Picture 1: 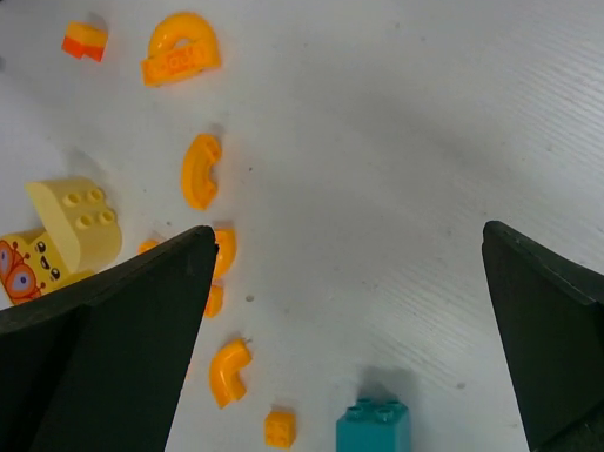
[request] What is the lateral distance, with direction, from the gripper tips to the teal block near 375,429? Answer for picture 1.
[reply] 1.1 centimeters right
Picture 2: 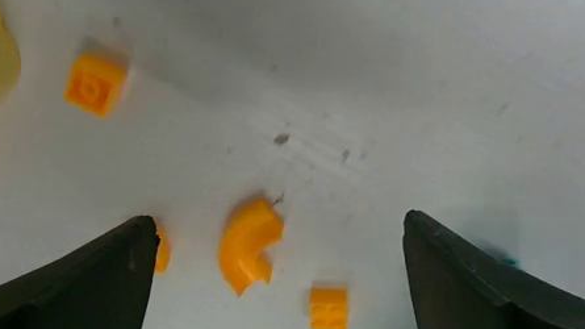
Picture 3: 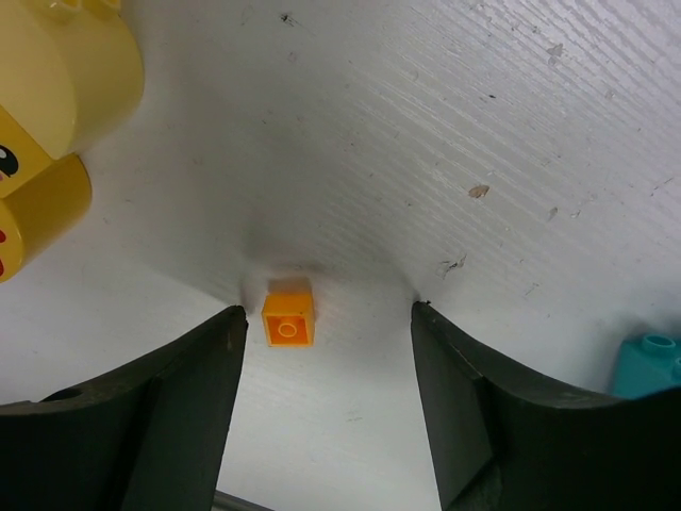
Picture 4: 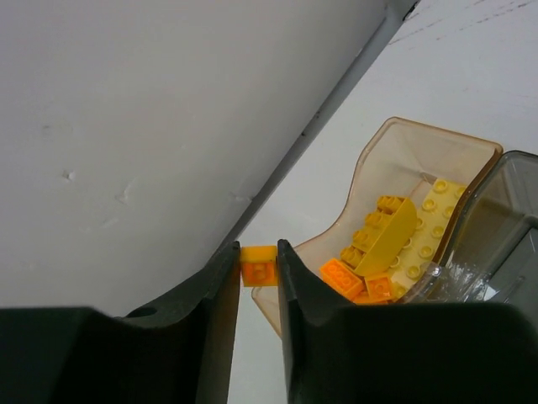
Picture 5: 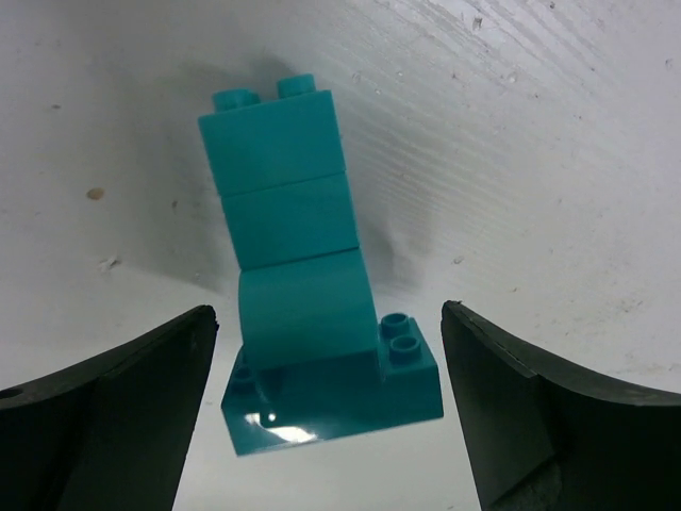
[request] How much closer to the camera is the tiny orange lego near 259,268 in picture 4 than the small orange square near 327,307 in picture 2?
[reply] 8.0 centimeters
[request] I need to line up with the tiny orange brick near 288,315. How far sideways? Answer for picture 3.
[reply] 1.3 centimeters left
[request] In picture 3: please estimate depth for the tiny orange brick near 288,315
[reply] Roughly 14.3 centimeters
